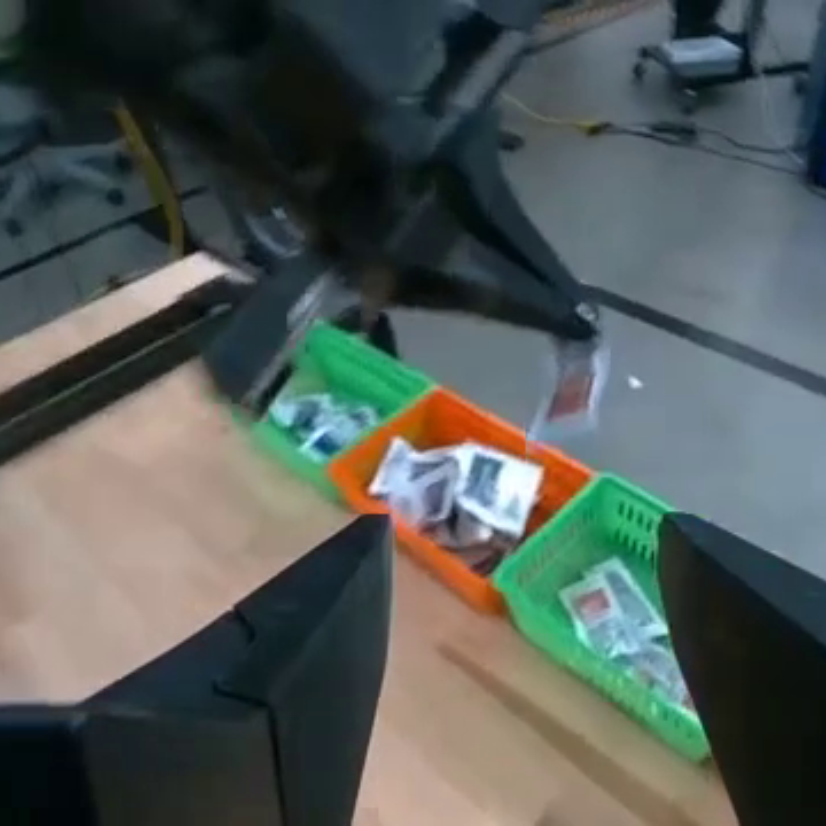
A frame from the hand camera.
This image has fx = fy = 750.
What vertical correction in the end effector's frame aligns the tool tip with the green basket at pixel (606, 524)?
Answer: Down: 0.186 m.
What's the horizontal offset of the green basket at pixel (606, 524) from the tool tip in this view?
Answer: Right: 0.082 m.
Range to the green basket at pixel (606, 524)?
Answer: ~0.492 m.
